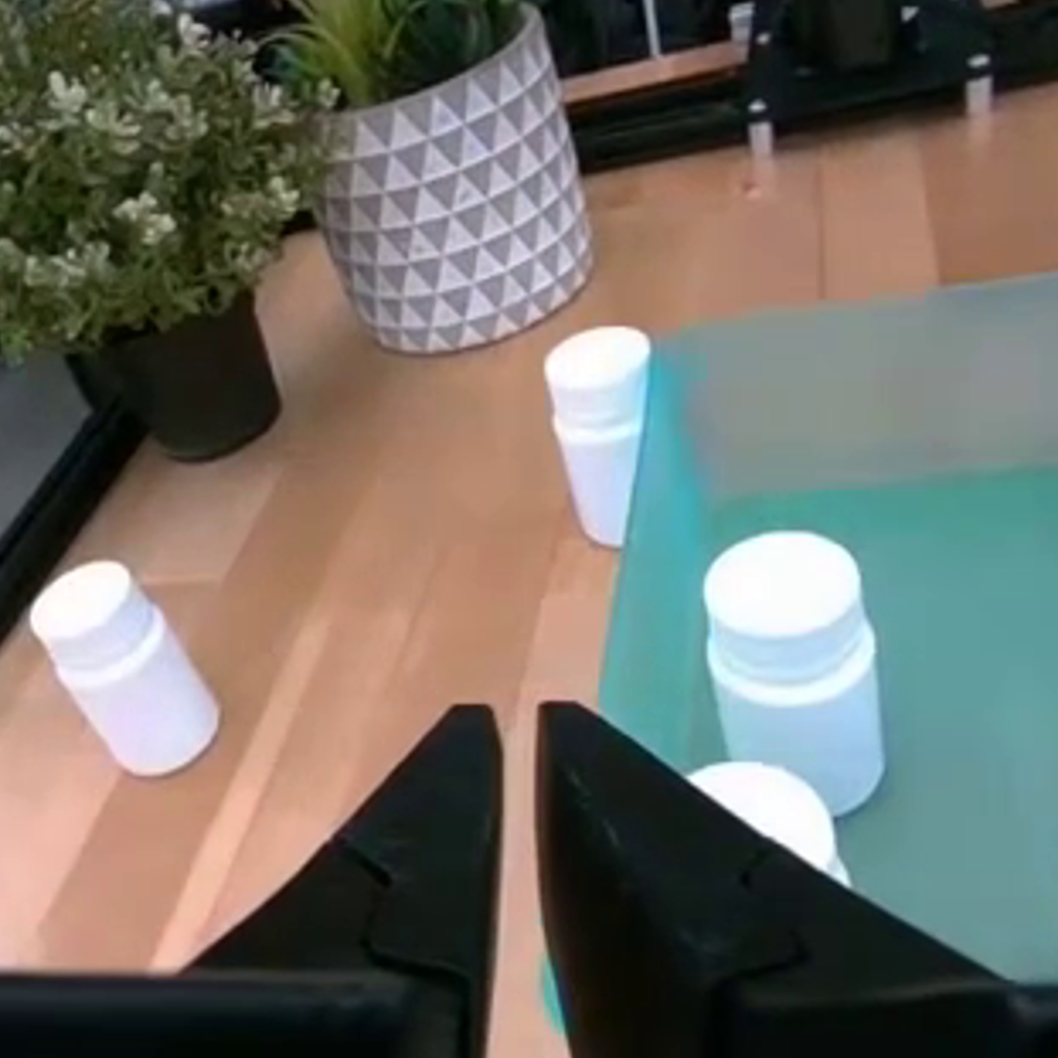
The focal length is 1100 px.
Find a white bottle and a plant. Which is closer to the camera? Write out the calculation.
White bottle: pixel (127, 675), depth ≈ 36.5 cm
Plant: pixel (103, 161), depth ≈ 42.1 cm
Compare the depths: 36.5 < 42.1
Closer: white bottle
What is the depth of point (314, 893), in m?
0.067
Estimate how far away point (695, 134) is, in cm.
63.9
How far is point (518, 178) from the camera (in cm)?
50.5
